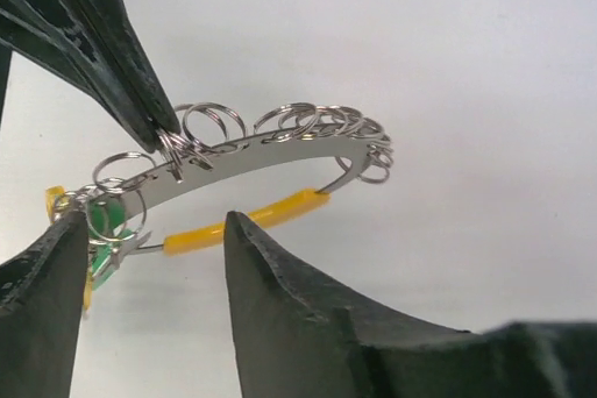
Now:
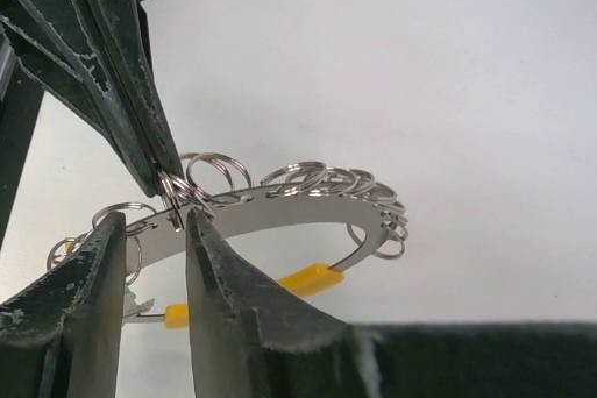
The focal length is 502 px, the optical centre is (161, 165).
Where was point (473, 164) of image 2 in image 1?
[466, 87]
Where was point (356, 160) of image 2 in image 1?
[343, 90]
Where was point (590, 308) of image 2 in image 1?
[591, 223]
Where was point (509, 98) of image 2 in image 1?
[500, 12]
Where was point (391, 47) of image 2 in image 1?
out of view
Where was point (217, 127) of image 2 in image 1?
[197, 75]
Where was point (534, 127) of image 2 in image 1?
[528, 40]
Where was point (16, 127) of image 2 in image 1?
out of view
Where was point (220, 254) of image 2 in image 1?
on the gripper
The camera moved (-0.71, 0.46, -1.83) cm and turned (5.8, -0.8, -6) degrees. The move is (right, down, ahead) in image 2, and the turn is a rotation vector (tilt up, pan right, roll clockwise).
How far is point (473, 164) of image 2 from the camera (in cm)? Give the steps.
Same point in image 1: (466, 87)
Lens distortion: small
Corrected for the turn = (466, 87) rotated by (-5.8, 0.8, 6) degrees = (477, 170)
Parallax in y = 170 - 164 = 6 px, too small to triangulate
Estimated depth ≈ 43.4 cm
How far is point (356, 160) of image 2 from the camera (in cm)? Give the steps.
Same point in image 1: (343, 90)
Lens distortion: small
Corrected for the turn = (343, 90) rotated by (-5.8, 0.8, 6) degrees = (354, 161)
Parallax in x = 354 - 356 = -2 px, too small to triangulate
Estimated depth ≈ 42.7 cm
